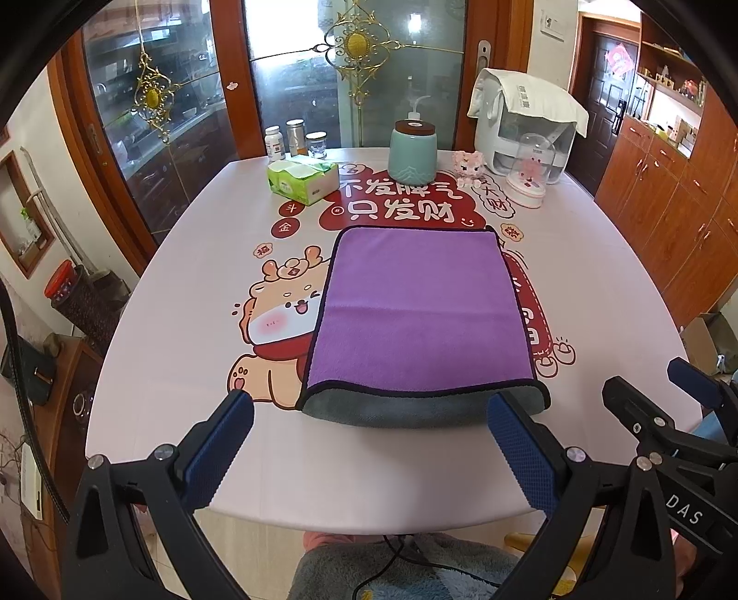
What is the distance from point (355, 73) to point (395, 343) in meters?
0.738

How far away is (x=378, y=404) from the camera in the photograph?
296 mm

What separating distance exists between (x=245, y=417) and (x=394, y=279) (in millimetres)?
340

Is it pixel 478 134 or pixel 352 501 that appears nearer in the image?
pixel 352 501

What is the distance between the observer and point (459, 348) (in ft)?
1.141

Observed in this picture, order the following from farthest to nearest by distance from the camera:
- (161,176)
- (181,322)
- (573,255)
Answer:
1. (161,176)
2. (573,255)
3. (181,322)

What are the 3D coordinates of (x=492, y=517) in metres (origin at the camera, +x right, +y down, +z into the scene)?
(0.136, 0.221, 0.227)

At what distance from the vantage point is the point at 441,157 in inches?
27.88

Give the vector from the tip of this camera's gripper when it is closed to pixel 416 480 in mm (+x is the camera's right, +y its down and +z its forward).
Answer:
(52, 142, 129)

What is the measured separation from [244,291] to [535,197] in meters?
0.638

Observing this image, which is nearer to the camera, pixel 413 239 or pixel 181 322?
pixel 181 322

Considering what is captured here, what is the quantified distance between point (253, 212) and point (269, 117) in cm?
40.4

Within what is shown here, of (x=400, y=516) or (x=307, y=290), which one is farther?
(x=307, y=290)

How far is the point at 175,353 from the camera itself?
0.351 m

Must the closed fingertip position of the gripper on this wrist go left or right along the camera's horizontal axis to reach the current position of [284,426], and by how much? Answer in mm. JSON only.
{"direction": "left", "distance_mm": 94}

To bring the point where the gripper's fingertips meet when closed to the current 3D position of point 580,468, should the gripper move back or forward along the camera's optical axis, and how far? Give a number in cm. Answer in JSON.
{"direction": "back", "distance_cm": 7.6}

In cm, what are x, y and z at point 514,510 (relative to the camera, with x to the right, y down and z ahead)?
(16.5, 22.0, 22.7)

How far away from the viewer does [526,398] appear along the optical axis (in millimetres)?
280

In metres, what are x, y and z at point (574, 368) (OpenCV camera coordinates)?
(0.300, 0.080, 0.324)

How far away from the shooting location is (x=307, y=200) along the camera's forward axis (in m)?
0.538

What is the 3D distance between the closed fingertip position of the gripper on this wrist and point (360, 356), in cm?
21.5

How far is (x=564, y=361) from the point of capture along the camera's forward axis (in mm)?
331

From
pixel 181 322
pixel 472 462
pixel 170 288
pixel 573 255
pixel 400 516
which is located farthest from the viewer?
pixel 573 255

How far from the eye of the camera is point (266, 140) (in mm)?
665

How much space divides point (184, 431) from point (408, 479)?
28.0cm

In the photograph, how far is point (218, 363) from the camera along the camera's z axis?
1.124ft

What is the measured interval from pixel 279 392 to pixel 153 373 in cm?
21.5
